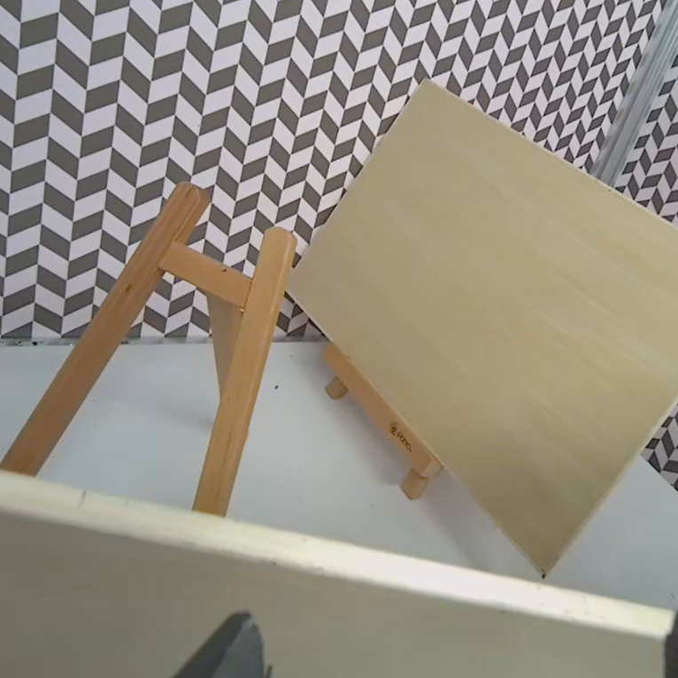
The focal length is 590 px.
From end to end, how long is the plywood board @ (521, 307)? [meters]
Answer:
0.345 meters
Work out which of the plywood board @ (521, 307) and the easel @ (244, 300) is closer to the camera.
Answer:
The easel
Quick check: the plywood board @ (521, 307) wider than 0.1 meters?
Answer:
Yes
